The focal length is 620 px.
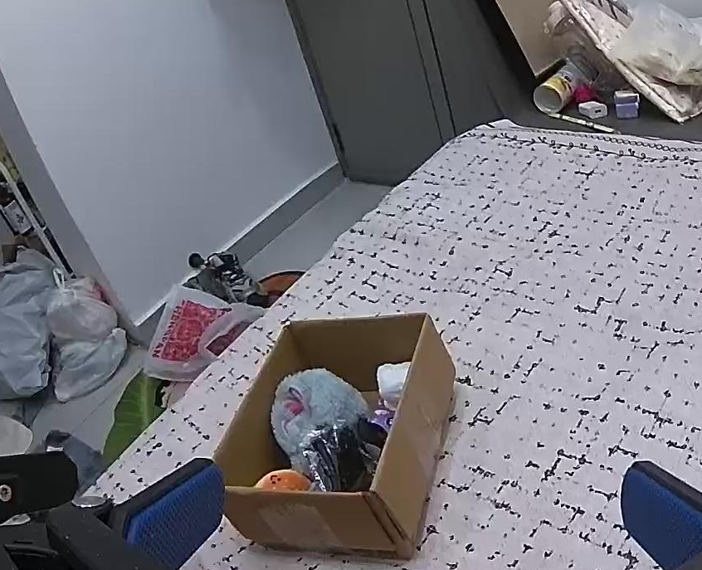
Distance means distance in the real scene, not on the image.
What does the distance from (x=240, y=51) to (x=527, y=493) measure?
162.4 cm

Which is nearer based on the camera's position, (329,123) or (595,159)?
(595,159)

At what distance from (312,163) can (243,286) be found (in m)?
0.603

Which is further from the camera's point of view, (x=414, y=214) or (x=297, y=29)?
(x=297, y=29)

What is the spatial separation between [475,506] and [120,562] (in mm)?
442

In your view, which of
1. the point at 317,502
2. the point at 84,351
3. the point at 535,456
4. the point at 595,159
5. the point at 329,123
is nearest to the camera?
the point at 317,502

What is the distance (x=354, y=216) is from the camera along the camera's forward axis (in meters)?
1.953

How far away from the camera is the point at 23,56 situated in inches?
50.51

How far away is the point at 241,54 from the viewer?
1756 mm

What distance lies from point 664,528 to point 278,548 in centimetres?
45.4

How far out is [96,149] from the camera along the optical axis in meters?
1.492

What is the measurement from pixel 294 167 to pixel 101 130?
690 mm

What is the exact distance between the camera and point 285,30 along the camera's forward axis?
184.8cm

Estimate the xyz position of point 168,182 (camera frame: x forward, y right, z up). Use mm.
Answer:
(1674, -514, 289)

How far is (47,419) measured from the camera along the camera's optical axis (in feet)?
5.114

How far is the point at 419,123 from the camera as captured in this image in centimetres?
180.9

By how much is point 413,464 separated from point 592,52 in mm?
916

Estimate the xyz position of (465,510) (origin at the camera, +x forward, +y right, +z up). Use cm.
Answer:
(46.9, 9.0, -18.1)

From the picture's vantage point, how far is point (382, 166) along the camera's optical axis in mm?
2027

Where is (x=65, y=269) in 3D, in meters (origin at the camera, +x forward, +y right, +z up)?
(1.667, -0.830, 0.053)

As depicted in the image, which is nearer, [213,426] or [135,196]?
[213,426]

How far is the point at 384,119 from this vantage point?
189.1 centimetres

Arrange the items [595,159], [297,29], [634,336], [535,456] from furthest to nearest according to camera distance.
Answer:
1. [297,29]
2. [595,159]
3. [634,336]
4. [535,456]
